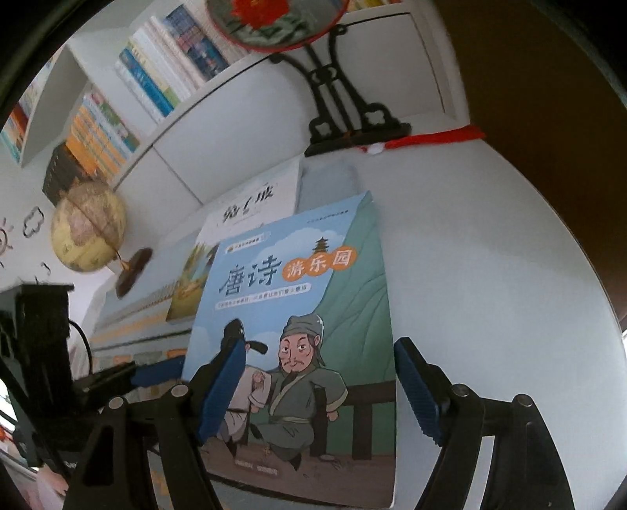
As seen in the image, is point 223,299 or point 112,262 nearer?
point 223,299

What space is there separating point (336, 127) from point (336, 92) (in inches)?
2.18

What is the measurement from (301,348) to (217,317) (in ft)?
0.275

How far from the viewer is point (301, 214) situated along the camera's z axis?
21.6 cm

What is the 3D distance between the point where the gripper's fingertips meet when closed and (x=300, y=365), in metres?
0.017

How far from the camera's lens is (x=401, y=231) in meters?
0.169

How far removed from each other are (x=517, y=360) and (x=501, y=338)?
1.5cm

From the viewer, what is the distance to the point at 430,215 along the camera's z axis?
0.542ft

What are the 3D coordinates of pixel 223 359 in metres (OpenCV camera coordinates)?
(-0.039, 0.034, 0.092)

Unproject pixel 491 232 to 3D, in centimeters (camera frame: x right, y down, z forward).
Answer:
(12.0, -3.2, 13.3)

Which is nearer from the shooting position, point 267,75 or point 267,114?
point 267,75

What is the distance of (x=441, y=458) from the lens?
0.045 meters

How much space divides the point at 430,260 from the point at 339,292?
62mm

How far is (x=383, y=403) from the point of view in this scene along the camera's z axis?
0.335 ft

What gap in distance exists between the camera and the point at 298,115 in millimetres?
314

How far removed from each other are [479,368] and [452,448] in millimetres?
67

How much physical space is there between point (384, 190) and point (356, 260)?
91 mm

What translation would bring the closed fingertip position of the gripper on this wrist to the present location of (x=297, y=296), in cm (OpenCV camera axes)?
(-1.4, -2.4, 3.3)

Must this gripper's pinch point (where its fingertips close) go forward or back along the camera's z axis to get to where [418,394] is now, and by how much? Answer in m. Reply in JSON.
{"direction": "back", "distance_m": 0.051}

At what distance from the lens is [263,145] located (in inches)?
13.97

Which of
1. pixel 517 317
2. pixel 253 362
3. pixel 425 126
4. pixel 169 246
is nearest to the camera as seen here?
pixel 517 317

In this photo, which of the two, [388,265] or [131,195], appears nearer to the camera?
[388,265]

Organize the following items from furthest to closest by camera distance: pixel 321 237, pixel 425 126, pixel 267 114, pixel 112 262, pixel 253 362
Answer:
1. pixel 112 262
2. pixel 267 114
3. pixel 425 126
4. pixel 321 237
5. pixel 253 362

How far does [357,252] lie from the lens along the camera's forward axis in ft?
0.531

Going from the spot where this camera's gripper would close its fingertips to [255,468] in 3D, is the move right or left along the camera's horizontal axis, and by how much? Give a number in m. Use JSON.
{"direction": "left", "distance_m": 0.036}

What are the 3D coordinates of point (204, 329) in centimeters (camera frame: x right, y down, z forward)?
(-9.2, 4.2, 18.0)

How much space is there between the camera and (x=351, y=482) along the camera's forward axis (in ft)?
0.275
